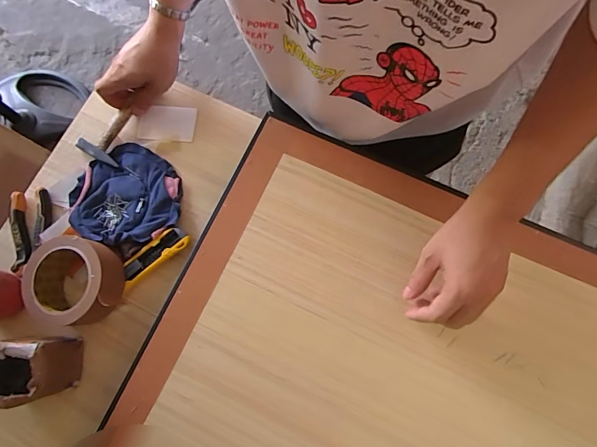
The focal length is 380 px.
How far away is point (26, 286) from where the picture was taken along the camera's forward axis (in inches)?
17.44

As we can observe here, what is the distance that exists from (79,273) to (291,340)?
294 millimetres

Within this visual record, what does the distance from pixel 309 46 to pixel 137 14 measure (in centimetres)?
148.0

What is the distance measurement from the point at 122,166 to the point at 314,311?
0.33 metres

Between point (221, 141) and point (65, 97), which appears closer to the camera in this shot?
point (221, 141)

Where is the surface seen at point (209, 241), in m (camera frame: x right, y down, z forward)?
(-0.110, 0.022, 0.464)

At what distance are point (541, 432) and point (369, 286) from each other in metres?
0.23

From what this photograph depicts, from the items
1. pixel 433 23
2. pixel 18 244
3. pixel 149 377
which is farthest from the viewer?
pixel 18 244

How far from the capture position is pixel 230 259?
462 mm

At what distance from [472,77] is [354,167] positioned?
0.727 ft

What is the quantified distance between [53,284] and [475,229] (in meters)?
0.50

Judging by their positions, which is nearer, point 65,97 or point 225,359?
point 225,359

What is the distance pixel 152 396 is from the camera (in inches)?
16.71

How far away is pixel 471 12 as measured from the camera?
0.24 m

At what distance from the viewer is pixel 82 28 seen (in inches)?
57.60

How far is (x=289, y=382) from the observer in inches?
17.52

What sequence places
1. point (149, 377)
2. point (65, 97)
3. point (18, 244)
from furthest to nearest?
point (65, 97)
point (18, 244)
point (149, 377)

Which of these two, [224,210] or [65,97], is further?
[65,97]

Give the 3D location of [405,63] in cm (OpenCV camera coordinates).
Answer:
(8.4, -12.7, 31.2)

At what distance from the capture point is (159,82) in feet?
1.63

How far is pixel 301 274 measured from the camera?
467 millimetres

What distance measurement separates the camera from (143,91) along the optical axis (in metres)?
0.52

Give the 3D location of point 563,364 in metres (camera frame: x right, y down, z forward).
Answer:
(0.285, 0.153, 0.436)
